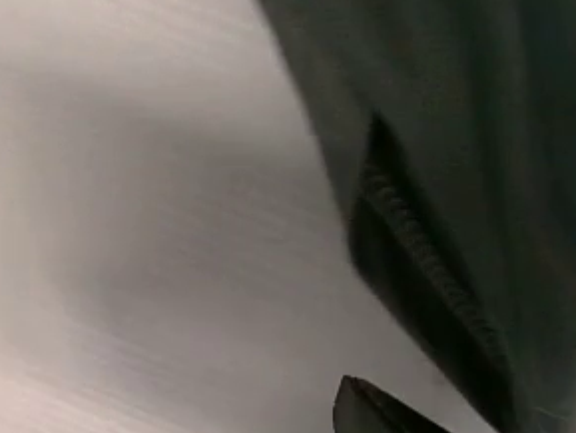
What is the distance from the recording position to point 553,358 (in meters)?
0.172

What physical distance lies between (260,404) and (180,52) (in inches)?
3.85

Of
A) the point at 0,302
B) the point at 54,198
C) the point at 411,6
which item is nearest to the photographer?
the point at 411,6

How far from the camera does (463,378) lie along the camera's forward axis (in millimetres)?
179

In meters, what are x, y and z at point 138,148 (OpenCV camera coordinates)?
(-0.034, -0.015, 0.175)

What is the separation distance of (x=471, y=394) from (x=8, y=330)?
125 millimetres

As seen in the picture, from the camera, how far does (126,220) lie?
186 mm

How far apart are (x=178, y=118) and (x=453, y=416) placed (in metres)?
0.100

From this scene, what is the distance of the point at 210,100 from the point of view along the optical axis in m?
0.166

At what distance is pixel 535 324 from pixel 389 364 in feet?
0.124

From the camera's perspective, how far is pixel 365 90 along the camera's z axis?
15.4 cm

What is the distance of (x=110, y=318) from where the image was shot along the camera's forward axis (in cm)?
20.4

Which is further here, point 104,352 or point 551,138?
point 104,352

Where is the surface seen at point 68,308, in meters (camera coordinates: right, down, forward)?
(-0.059, 0.025, 0.205)

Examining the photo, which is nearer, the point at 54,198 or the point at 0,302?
the point at 54,198

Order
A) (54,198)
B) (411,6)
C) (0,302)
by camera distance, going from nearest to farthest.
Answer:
(411,6) < (54,198) < (0,302)

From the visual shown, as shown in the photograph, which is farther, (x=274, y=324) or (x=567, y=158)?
(x=274, y=324)

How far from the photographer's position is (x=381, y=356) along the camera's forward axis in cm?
19.3

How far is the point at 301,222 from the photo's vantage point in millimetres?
177

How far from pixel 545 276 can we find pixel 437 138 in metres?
0.036

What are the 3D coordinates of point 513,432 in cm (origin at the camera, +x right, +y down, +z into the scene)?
(5.1, 5.0, 18.5)

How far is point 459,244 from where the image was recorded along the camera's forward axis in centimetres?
16.6
